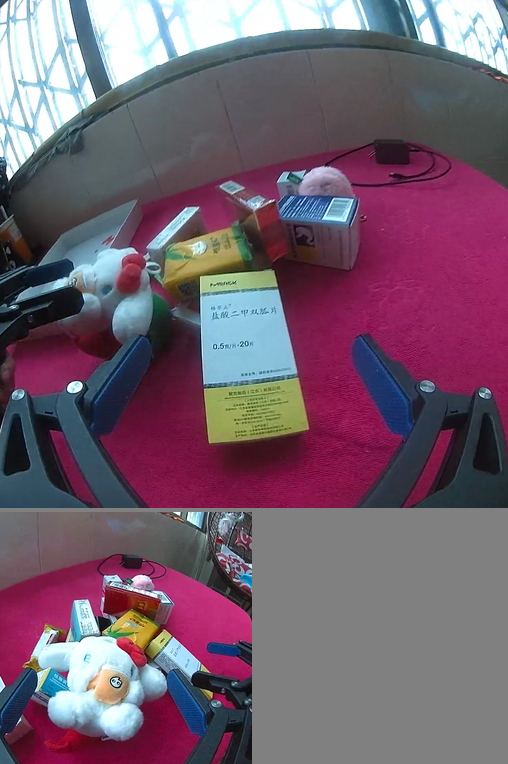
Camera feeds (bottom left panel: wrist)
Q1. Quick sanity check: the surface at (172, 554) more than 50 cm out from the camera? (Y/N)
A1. Y.

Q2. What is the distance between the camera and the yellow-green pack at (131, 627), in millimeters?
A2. 208 mm.

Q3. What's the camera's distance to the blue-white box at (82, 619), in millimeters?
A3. 195 mm.

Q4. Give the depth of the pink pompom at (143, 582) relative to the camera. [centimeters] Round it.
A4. 30 cm.

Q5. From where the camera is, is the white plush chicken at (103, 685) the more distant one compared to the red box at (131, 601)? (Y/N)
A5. N.

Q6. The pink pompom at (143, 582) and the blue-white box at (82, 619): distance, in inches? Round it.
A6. 7 in.

